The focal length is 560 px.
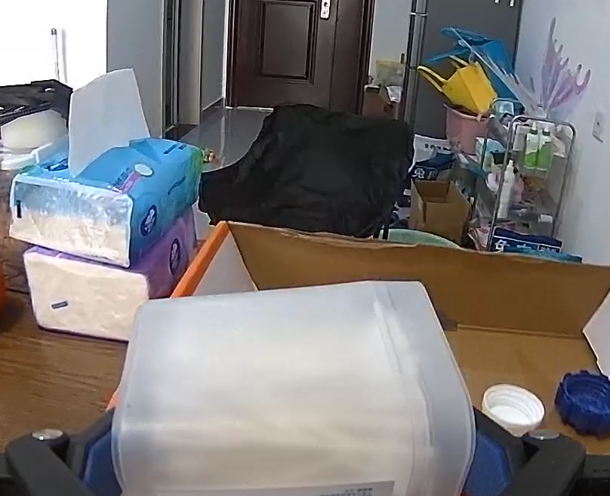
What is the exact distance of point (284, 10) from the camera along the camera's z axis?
4278 millimetres

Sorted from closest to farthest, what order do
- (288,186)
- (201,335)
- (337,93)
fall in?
(201,335) < (288,186) < (337,93)

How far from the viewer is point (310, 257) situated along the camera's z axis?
1.404 ft

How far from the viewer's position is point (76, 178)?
35.1 centimetres

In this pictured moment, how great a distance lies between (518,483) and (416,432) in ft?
0.122

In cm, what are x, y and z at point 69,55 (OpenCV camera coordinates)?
(-112.4, -93.0, 242.6)

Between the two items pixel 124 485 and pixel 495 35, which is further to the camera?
pixel 495 35

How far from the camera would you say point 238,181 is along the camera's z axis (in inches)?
62.81

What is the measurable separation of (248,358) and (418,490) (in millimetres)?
50

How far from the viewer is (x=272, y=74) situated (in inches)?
177.64

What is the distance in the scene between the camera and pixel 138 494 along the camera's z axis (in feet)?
0.371

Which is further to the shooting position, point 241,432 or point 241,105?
point 241,105

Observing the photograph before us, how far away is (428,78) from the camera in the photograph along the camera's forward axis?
2579 millimetres

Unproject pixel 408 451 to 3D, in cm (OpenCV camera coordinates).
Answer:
(2.3, 4.4, 11.5)

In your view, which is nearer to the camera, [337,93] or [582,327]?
[582,327]

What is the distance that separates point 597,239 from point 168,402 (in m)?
1.715

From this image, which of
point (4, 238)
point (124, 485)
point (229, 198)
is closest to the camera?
point (124, 485)

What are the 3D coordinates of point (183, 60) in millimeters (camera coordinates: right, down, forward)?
(-834, -1306, 3699)

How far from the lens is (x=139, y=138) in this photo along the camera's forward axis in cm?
43.5

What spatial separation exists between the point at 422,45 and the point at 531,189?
45.97 inches

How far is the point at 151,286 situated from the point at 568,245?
1727 millimetres

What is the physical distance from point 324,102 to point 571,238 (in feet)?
10.213

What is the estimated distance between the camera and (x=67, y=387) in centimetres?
33.9
